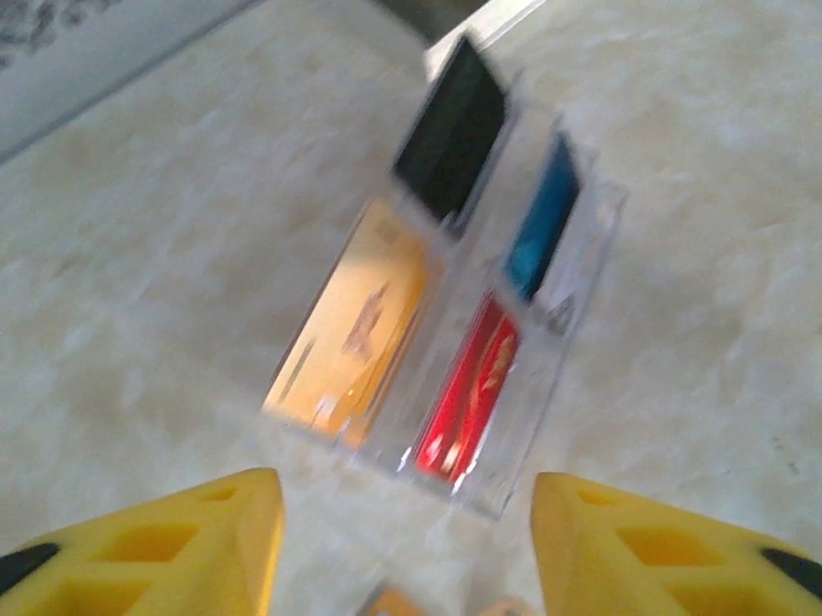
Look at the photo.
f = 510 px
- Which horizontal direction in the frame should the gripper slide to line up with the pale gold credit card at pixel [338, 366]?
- Left.
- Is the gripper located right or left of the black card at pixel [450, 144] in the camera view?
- Left.
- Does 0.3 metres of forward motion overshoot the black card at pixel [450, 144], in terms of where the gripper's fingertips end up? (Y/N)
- Y.
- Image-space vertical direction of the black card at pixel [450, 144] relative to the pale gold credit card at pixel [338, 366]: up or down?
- Up.
